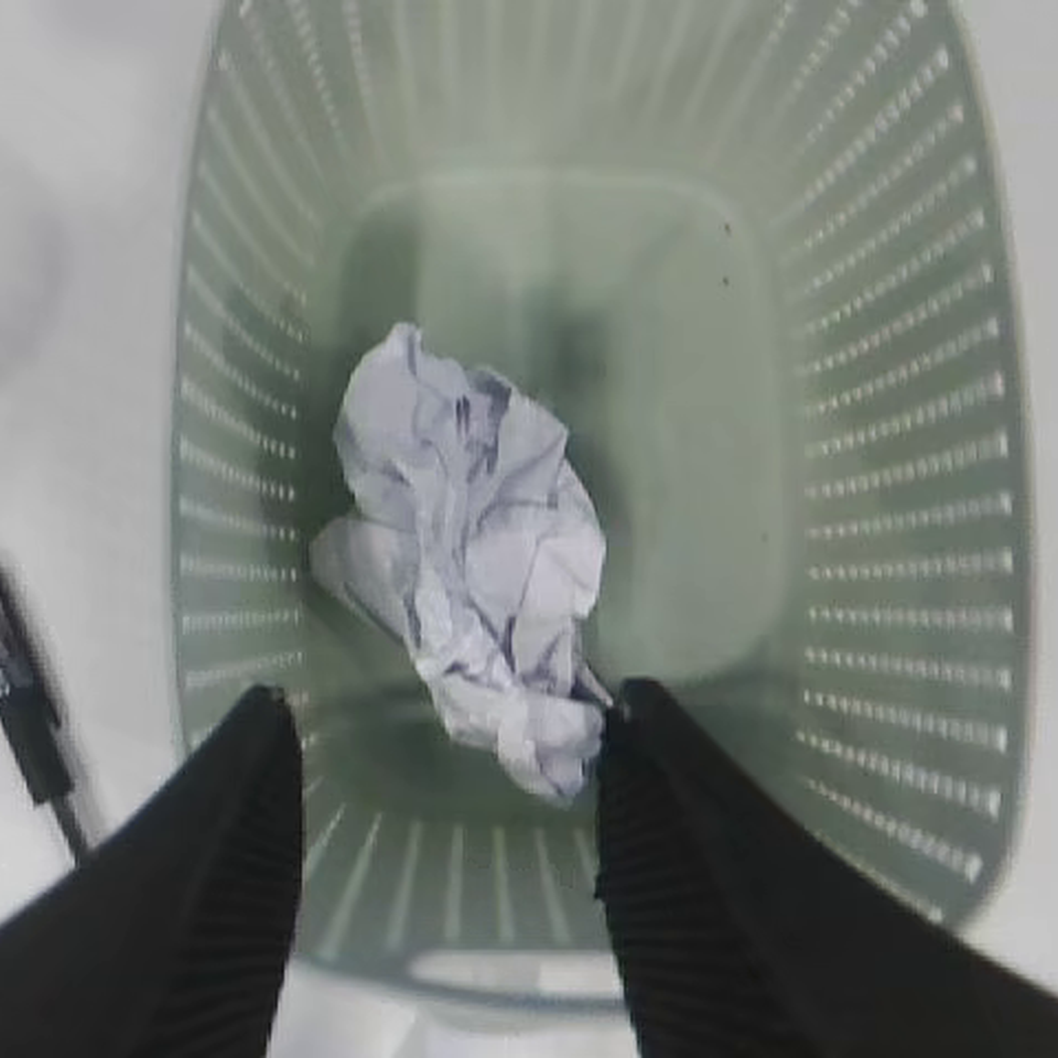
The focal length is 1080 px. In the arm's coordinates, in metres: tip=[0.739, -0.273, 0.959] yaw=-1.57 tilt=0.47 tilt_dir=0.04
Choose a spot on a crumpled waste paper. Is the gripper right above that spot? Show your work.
Crumpled waste paper: pixel (472, 558)
Where the gripper would land: (447, 634)
Offset right in the picture ≈ 0.005 m
Offset up in the picture ≈ 0.015 m
Picture right, in the arm's axes = (cos(yaw), sin(yaw)) = (cos(-1.57), sin(-1.57)) = (0.001, -1.000)
Picture up, in the arm's axes = (-sin(yaw), cos(yaw)) = (1.000, 0.001)
Move = offset right * picture right + offset up * picture up = 0.005 * (0.001, -1.000) + 0.015 * (1.000, 0.001) = (0.015, -0.005) m
Goal = tip + move = (0.739, -0.273) + (0.015, -0.005) = (0.754, -0.278) m
Length of the move = sqrt(0.015^2 + (-0.005)^2) = 0.016 m
Lined up (within 0.02 m)? 0.016 < 0.02, so yes
